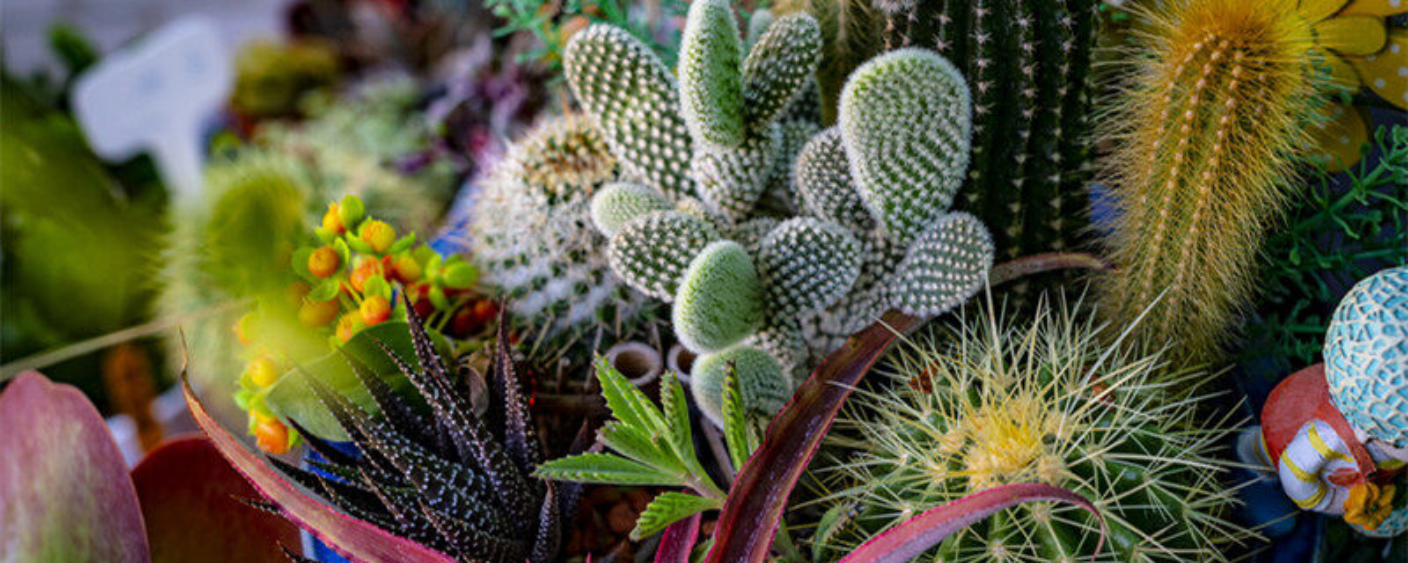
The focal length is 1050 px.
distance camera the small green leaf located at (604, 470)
~192mm
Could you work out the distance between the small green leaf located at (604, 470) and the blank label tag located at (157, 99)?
~299mm
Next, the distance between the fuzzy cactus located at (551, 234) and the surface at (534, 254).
~7mm
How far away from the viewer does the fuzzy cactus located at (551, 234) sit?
~260mm
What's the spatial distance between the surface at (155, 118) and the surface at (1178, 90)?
~360mm
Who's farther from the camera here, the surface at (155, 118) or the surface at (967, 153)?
the surface at (155, 118)
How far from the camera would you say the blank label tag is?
~398mm
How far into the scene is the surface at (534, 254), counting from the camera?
~263mm
